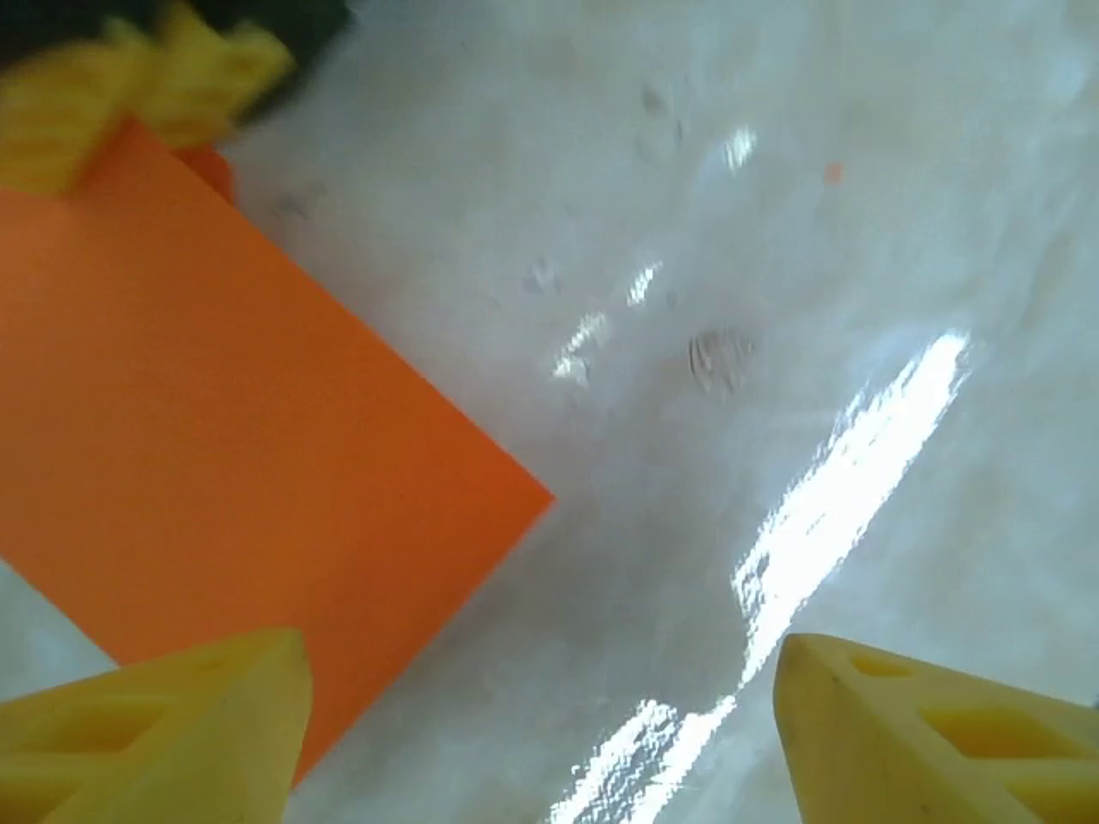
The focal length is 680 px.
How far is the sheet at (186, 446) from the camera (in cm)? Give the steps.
Real size ≈ 8.0 cm
Endpoints: (50, 599), (324, 294)
Size in the image = √((324 − 50)² + (599 − 294)²) = 410 px
Distance from the camera = focal length × real size ÷ size in the image = 680 × 8.0 ÷ 410 = 13.3 cm
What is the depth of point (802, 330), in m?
0.14
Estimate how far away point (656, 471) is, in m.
0.14
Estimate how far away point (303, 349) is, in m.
0.12
